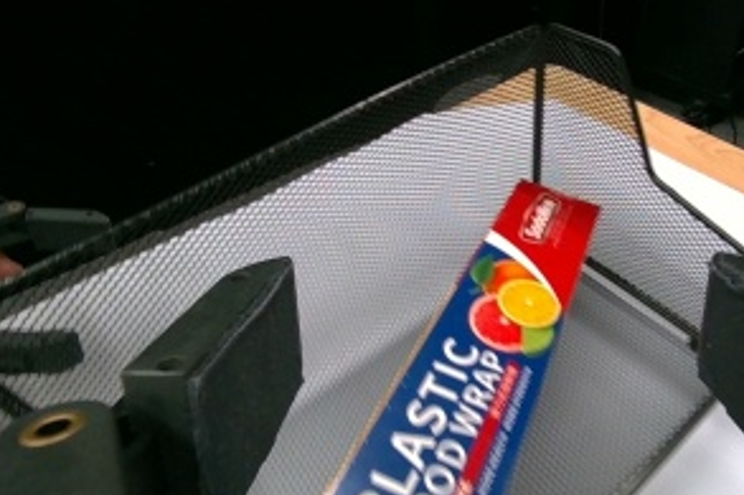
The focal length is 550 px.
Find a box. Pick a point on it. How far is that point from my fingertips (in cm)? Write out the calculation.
Where the fingertips would meet: at (496, 291), depth ≈ 11.2 cm
Box: at (415, 491), depth ≈ 17.5 cm
Forward = object depth − fingertip depth = 17.5 − 11.2 = 6.3 cm
Right of the fingertips ≈ -2.1 cm
Down from the fingertips ≈ 6.9 cm
Total distance = √(forward² + right² + down²) = √(6.3² + (-2.1)² + 6.9²) = 9.6 cm
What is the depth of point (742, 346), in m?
0.087
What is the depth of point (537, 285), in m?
0.263
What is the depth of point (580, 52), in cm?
28.2
